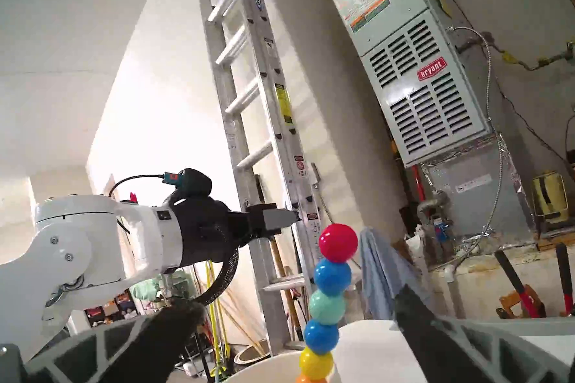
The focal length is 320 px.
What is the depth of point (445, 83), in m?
1.096
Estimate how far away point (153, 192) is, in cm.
312.4
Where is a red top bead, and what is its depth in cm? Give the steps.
Position in the image: (339, 242)
Edge pixels: (329, 260), (347, 225)
Size in pixels = √((347 − 329)² + (260 − 225)²) = 39 px
True size ≈ 1.7 cm
Depth = focal length × true size / size in pixels = 320 × 1.7 / 39 = 13.9 cm
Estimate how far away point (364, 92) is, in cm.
179.1
